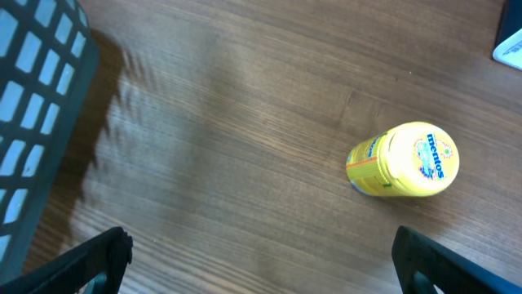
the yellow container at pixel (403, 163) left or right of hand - Right.
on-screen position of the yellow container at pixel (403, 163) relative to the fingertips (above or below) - Above.
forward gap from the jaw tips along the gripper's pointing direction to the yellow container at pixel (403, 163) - 94mm.
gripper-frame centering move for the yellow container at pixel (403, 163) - Right by 103mm / down by 21mm.
